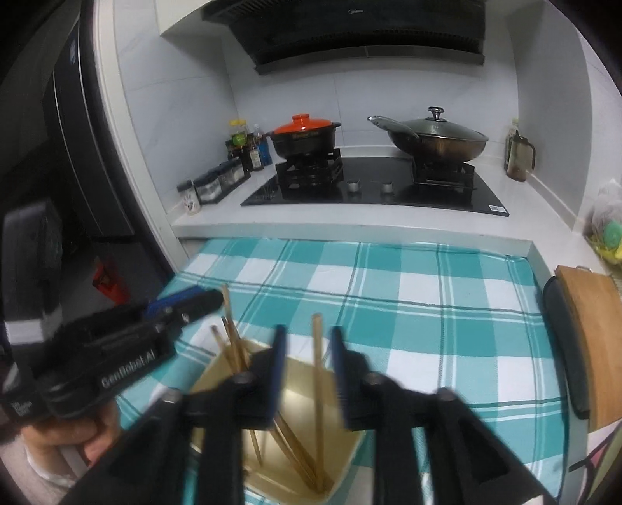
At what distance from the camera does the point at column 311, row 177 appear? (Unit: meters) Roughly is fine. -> Maybe 0.70 m.
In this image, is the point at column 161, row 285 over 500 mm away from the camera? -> Yes.
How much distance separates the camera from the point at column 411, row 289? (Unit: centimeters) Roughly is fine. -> 40 cm, roughly.
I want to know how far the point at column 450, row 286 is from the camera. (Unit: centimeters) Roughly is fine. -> Looks like 38 cm.
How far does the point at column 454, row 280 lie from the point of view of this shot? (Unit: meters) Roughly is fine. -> Depth: 0.39 m.
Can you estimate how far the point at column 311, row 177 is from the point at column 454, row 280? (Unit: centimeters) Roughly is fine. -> Around 51 cm, point to point.
